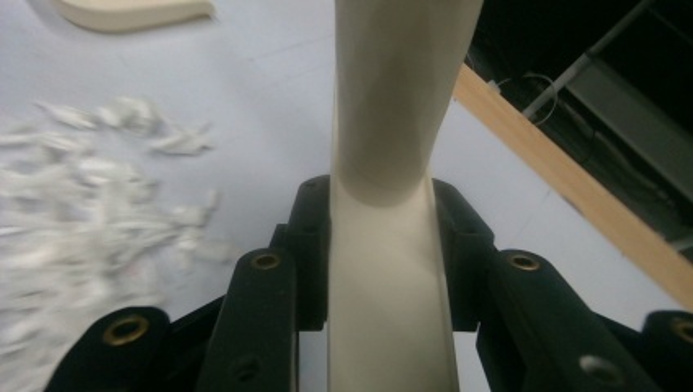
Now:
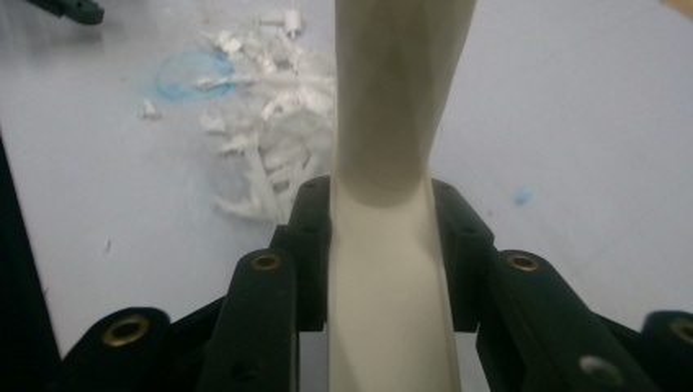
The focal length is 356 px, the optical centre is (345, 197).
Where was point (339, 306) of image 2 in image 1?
moved
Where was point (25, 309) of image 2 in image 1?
out of view
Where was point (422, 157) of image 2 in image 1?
on the gripper
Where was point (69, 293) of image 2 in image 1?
out of view
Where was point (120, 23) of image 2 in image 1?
out of view
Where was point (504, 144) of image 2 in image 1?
hidden
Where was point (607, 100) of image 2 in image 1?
hidden
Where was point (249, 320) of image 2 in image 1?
on the gripper
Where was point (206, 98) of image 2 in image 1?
out of view
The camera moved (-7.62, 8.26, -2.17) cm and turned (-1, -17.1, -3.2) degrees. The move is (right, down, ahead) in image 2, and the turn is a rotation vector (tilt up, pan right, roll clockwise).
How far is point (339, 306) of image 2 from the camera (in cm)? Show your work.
Match in image 1: it moved, so can't triangulate
Depth by eye ≈ 7.8 cm
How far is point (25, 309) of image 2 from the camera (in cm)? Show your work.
Match in image 1: out of view, so can't triangulate
Depth by eye ≈ 16.1 cm
